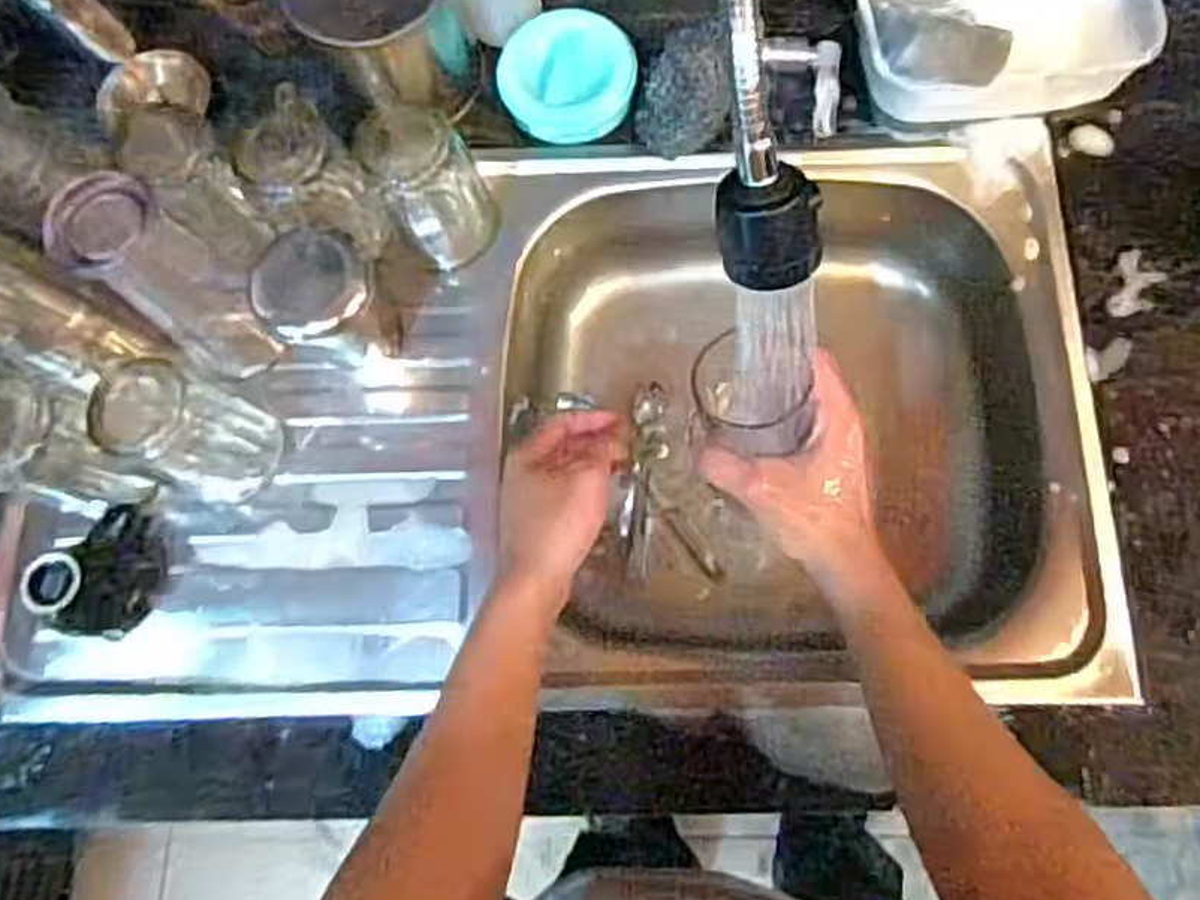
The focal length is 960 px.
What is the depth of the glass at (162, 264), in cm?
60.2
